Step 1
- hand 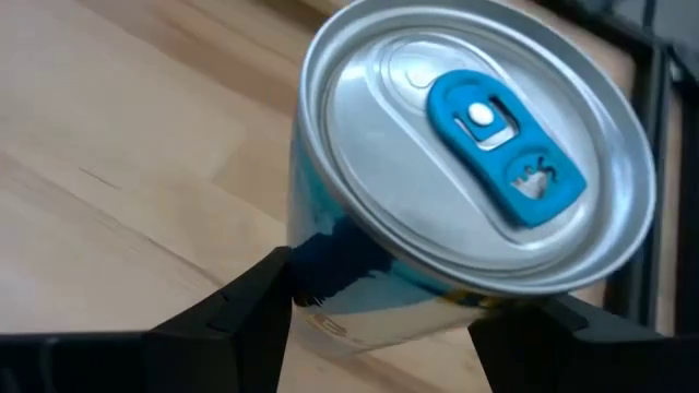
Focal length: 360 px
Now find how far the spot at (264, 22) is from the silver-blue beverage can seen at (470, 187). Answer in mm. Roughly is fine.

In the real scene, the silver-blue beverage can seen at (470, 187) and the spot at (264, 22) are separated by 274 mm, point to point.

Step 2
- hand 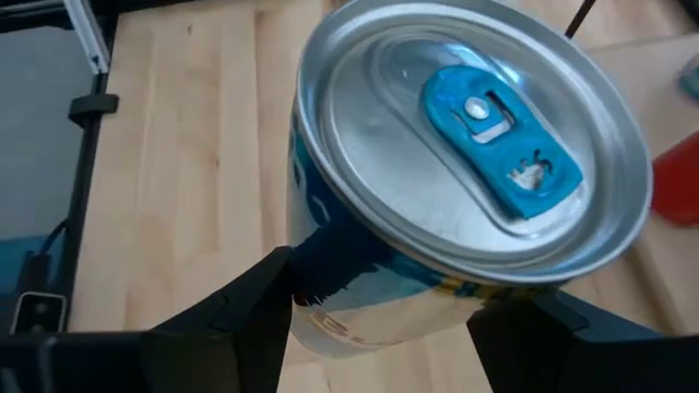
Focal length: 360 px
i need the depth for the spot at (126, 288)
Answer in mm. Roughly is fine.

The camera is separated from the spot at (126, 288) by 348 mm.

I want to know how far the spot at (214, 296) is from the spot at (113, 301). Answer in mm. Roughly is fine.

The distance from the spot at (214, 296) to the spot at (113, 301) is 348 mm.

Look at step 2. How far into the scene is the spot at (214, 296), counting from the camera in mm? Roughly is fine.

The spot at (214, 296) lies at roughly 71 mm from the camera.

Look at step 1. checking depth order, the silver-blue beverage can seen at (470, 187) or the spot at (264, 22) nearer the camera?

Of the silver-blue beverage can seen at (470, 187) and the spot at (264, 22), the lower depth value goes to the silver-blue beverage can seen at (470, 187).

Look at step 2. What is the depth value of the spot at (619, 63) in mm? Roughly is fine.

Seen from the camera, the spot at (619, 63) lies at a depth of 352 mm.

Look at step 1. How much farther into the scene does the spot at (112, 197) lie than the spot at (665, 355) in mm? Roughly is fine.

Subtracting the depth of the spot at (665, 355) from that of the spot at (112, 197) gives 160 mm.

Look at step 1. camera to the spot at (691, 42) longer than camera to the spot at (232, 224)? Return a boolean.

True

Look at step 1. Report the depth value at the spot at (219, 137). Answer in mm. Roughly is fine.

Measured from the camera, the spot at (219, 137) is 231 mm away.

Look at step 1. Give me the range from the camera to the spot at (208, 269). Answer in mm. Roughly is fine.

The spot at (208, 269) is at a depth of 198 mm.

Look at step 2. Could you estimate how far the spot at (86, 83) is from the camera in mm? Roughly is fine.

The spot at (86, 83) appears at a camera distance of 489 mm.

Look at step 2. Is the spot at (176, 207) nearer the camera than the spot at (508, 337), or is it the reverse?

Of the spot at (176, 207) and the spot at (508, 337), the shallower in depth is the spot at (508, 337).

